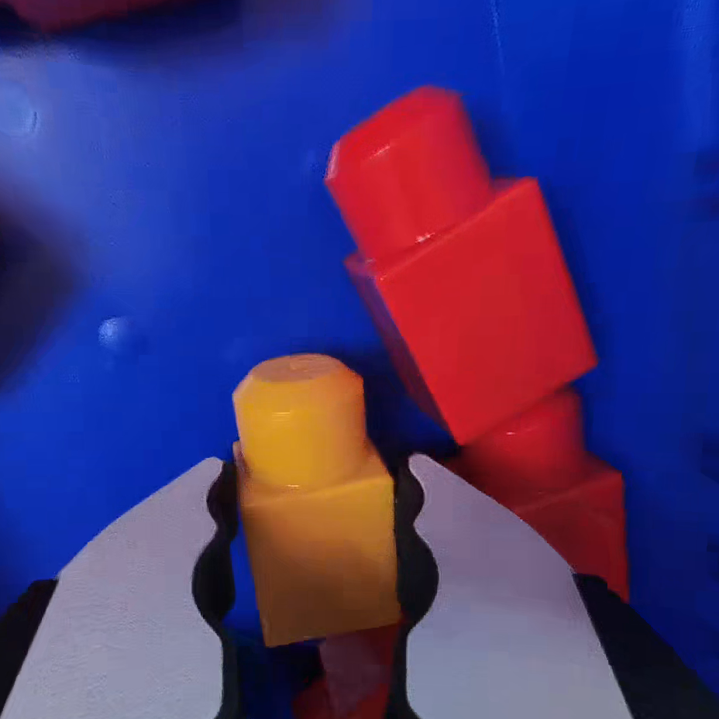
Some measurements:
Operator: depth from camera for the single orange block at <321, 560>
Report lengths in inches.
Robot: Roughly 4.8 in.
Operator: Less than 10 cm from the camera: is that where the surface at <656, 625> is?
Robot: No.
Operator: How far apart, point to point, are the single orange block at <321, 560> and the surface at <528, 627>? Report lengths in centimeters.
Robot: Roughly 5.3 cm.
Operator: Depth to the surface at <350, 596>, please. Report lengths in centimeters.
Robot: Roughly 12.6 cm.
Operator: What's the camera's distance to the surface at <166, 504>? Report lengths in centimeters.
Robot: Roughly 10.5 cm.
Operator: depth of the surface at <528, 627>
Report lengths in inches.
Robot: Roughly 3.1 in.
